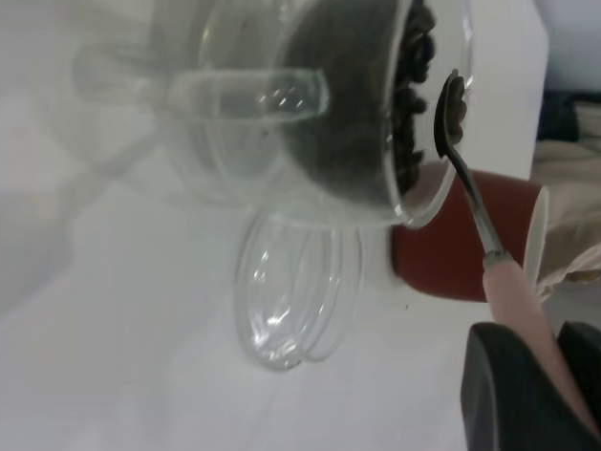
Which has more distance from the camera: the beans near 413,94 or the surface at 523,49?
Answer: The surface at 523,49
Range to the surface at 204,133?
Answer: ~0.219 meters
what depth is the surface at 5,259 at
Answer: ~0.161 meters
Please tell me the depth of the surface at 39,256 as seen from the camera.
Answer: ~0.170 meters
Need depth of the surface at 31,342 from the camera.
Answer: ~0.172 meters
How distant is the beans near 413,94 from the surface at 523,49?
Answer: ~0.521 meters
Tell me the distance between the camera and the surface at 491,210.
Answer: ~0.367 meters
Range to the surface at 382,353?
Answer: ~0.420 meters
